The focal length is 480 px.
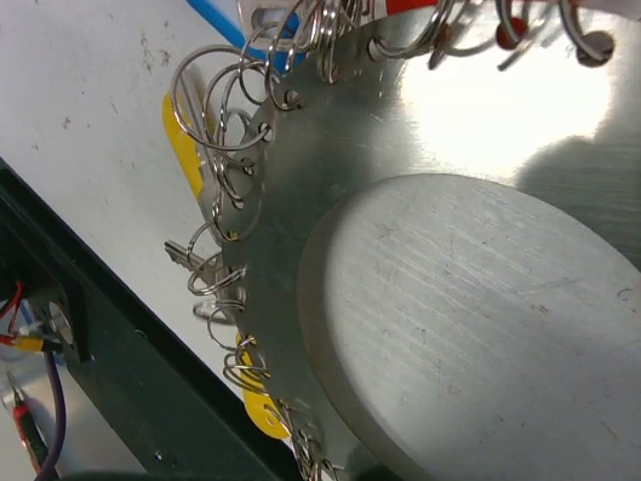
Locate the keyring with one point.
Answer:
(463, 119)

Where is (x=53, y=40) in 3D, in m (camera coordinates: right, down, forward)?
(-0.103, -0.077, 0.188)

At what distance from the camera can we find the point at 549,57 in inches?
2.96

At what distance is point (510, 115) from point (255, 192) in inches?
2.39

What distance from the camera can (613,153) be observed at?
0.247 ft

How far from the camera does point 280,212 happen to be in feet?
0.38

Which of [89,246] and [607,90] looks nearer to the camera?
[607,90]

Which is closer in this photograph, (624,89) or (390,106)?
(624,89)

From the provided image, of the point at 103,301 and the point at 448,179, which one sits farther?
the point at 103,301

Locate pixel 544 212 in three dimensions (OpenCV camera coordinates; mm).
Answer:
(42, -5, 87)

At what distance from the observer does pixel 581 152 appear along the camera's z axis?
0.08 m

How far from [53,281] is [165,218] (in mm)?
137

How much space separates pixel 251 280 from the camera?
0.13m

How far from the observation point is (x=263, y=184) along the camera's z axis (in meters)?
0.12

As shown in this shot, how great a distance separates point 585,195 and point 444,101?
31mm

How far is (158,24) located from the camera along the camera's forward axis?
0.438 feet

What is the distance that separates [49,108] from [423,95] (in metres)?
0.19

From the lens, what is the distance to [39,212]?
279 mm
